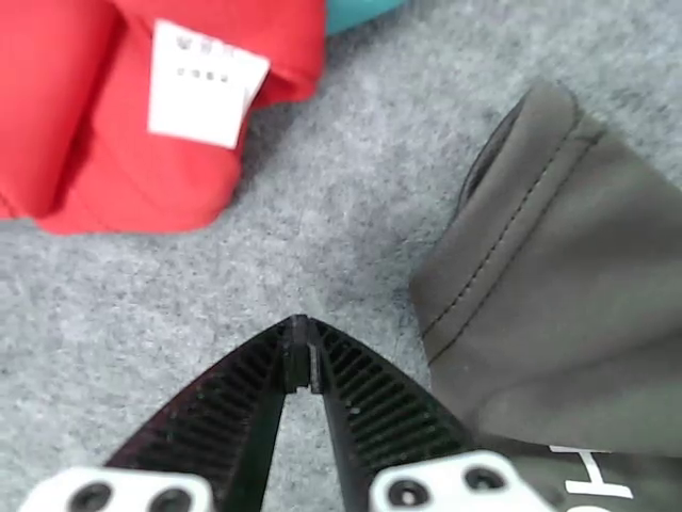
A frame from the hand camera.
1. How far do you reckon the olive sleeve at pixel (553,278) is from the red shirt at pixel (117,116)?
11.4 cm.
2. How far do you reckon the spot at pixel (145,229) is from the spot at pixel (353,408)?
6.3 cm.
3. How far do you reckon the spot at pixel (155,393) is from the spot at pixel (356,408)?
8.3 cm.
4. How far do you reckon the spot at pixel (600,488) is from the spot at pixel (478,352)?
5.1 cm.
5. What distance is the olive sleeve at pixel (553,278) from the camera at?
13.3 cm.
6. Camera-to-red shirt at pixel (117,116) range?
9.7 cm.
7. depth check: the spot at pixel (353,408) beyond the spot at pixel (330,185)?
No.
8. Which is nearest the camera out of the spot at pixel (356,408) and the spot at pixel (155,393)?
The spot at pixel (356,408).
